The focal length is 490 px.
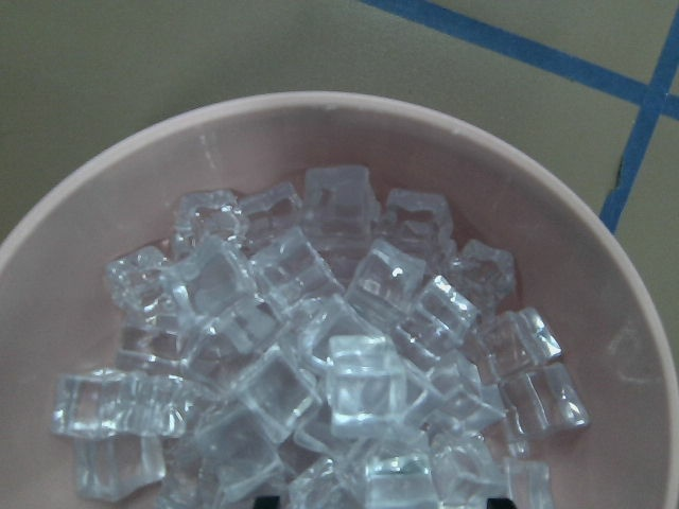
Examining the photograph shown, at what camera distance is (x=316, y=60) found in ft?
0.702

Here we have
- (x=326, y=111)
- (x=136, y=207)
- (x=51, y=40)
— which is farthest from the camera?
(x=51, y=40)

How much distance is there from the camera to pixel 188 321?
16.7 centimetres

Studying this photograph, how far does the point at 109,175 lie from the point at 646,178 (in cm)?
22.6

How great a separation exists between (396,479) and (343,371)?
0.037 m

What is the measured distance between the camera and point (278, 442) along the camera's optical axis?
0.553 feet

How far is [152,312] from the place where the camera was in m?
0.168

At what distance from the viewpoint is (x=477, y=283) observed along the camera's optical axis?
0.177 metres

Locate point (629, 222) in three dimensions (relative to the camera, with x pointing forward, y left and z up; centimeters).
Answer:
(22.9, -13.5, 1.4)

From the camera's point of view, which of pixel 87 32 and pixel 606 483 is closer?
pixel 606 483

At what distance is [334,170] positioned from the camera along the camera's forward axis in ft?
0.560

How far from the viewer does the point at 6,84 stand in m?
0.208

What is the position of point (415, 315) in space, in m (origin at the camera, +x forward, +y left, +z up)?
(0.171, -0.026, -0.022)

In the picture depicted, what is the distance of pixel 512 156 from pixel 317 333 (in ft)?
0.264

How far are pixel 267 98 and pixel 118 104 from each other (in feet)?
0.404

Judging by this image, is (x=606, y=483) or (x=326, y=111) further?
(x=606, y=483)

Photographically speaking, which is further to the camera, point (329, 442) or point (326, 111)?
point (329, 442)

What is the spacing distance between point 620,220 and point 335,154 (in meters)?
0.150

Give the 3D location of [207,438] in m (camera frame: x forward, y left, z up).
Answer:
(0.170, 0.046, -0.064)

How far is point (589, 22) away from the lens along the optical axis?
21.9 centimetres

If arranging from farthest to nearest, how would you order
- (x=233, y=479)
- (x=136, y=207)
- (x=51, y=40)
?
(x=51, y=40), (x=233, y=479), (x=136, y=207)

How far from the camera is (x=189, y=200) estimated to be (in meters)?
0.166

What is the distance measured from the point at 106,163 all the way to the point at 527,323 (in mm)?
145
